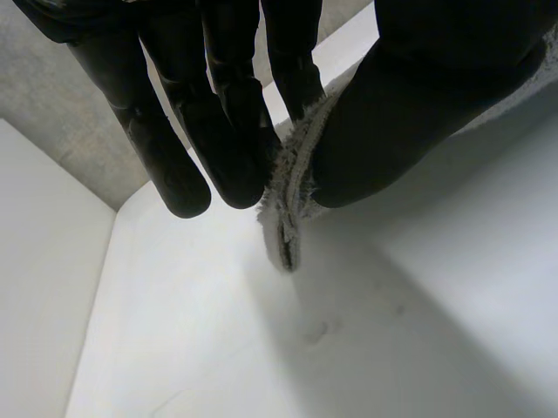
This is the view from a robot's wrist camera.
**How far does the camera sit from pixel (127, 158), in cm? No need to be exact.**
Around 69cm.

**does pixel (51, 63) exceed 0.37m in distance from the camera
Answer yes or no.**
yes

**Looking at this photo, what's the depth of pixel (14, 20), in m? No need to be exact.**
Looks like 0.54m.

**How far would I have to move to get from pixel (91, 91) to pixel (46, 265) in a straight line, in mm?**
The distance is about 341mm.

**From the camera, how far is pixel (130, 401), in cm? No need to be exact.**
It's about 28cm away.

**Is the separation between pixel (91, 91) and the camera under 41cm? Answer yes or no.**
no

